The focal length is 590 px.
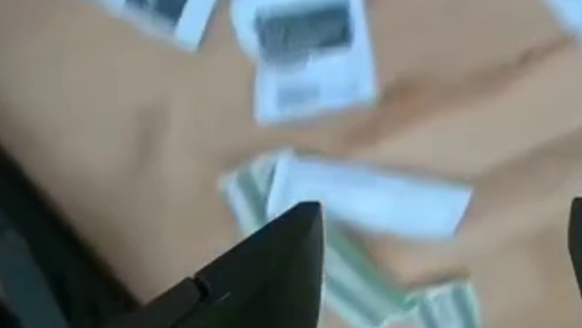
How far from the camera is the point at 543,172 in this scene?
0.846ft

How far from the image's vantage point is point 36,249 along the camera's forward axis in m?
0.25

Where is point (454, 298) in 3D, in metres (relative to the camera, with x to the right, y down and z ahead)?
(0.085, 0.070, 0.299)

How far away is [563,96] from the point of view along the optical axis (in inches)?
9.36

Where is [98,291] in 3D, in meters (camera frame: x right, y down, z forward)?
(-0.082, 0.055, 0.276)

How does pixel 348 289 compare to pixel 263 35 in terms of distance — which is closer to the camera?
pixel 263 35

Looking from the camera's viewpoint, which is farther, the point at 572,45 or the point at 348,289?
the point at 348,289

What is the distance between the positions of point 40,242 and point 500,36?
8.03 inches

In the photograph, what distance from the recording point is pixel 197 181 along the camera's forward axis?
26.4cm

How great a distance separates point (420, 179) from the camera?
0.26 m

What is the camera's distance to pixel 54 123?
0.25m

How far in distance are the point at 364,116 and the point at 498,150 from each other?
64mm

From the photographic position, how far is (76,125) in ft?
0.82

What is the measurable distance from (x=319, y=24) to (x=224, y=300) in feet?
0.55

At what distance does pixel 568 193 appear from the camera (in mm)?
264

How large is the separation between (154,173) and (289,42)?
0.276ft

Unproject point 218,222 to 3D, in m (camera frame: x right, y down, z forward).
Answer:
(-0.031, 0.026, 0.275)

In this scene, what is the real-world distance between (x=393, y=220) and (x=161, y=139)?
109mm

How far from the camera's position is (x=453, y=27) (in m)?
0.22

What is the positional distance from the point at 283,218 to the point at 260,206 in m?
0.17
